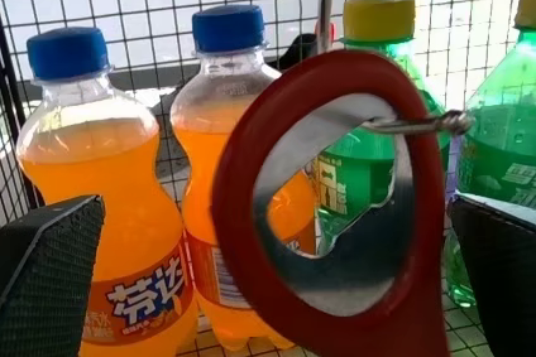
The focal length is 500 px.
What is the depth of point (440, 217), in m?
0.079
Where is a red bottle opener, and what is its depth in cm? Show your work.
Position in the image: (335, 251)
Edge pixels: (230, 271), (440, 251)
Span in the image = sqrt((440 - 230)**2 + (271 - 251)**2) = 211 px
Physical span ~ 3.4 cm
Depth = focal length * physical span / span in the image = 500 * 3.4 / 211 = 8.1 cm
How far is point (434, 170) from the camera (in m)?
0.079
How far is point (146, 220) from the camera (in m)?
0.221
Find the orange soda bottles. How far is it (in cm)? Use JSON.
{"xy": [125, 213], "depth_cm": 21.3}
